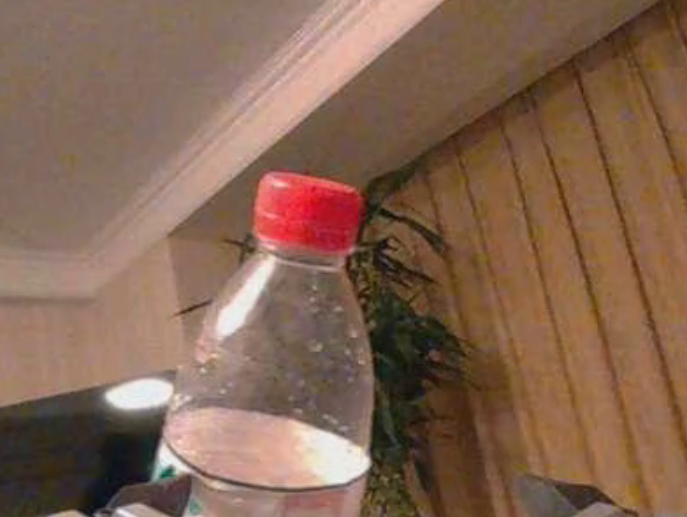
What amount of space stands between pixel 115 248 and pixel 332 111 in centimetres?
148.4

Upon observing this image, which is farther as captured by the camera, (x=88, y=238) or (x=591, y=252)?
(x=88, y=238)

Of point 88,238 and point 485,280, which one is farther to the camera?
point 88,238

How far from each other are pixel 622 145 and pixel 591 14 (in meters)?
0.427

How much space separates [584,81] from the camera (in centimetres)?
245.2

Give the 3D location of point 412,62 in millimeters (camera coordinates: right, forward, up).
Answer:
(205, 2149, 588)

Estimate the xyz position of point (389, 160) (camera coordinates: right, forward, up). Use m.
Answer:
(0.180, 2.810, 0.385)

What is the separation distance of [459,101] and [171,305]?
4.631ft

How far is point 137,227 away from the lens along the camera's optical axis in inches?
122.15

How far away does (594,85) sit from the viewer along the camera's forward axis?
95.39 inches

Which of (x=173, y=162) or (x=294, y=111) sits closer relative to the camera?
(x=294, y=111)

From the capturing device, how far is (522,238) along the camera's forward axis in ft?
8.451

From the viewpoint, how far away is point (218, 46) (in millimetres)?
2250

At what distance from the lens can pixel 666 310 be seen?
2.173 meters

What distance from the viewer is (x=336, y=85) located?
2.181 meters

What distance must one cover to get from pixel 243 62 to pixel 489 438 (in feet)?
5.356

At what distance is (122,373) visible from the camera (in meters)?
3.186
